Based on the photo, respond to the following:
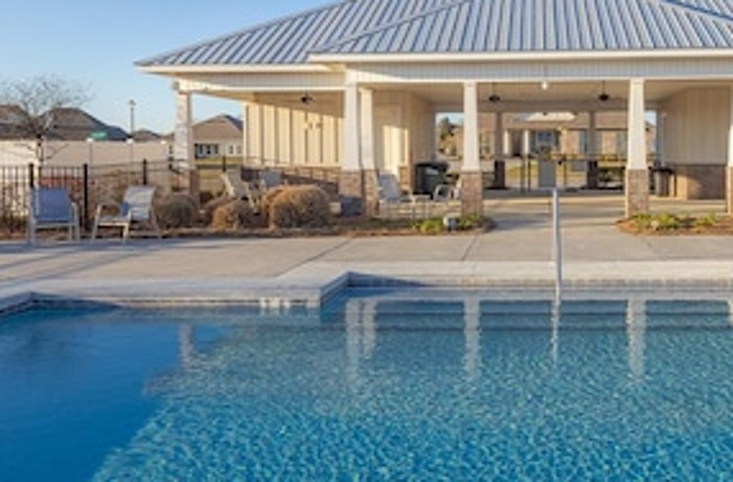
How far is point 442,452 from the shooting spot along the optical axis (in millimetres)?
5332

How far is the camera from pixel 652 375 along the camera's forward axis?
260 inches

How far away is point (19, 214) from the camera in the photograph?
16903 mm

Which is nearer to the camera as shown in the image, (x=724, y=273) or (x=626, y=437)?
(x=626, y=437)

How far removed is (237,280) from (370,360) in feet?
10.3

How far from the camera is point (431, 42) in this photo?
1543 cm

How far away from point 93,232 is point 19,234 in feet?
5.36

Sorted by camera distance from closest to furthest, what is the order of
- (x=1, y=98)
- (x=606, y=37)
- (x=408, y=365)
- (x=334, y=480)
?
(x=334, y=480)
(x=408, y=365)
(x=606, y=37)
(x=1, y=98)

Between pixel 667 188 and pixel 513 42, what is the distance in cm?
927

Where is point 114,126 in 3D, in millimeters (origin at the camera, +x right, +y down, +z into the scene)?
(-20850, -9939, 71847)

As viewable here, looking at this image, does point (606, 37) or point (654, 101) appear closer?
point (606, 37)

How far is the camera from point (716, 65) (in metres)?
14.2

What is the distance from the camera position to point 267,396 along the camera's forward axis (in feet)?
22.2

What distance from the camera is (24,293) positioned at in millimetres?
9976

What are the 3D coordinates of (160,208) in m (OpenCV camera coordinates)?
(-3.73, -0.65, 15.76)

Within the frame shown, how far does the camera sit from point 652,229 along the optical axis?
44.2ft

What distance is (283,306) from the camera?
946cm

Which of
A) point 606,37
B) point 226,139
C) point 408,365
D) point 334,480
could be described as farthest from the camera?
point 226,139

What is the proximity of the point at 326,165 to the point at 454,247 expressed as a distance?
11.0m

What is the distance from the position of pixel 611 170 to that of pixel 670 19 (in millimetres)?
13060

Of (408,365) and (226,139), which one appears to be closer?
(408,365)

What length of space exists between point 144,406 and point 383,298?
3732 millimetres

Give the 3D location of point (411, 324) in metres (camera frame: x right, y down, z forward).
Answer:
(0.53, 0.91, 8.85)
